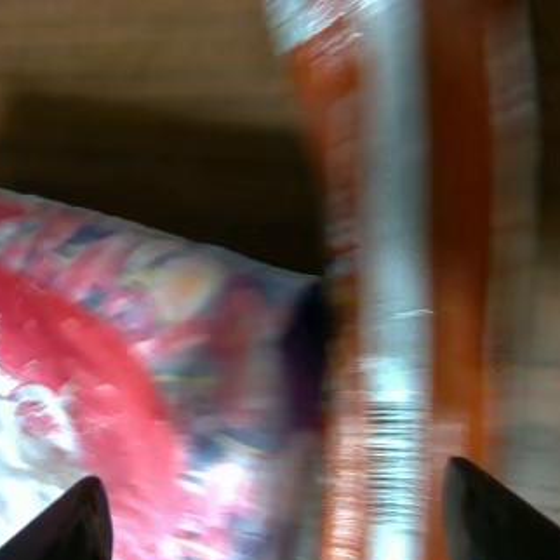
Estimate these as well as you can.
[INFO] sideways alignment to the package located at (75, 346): 0.036 meters to the left
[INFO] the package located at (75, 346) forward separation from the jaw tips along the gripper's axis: 0.025 meters
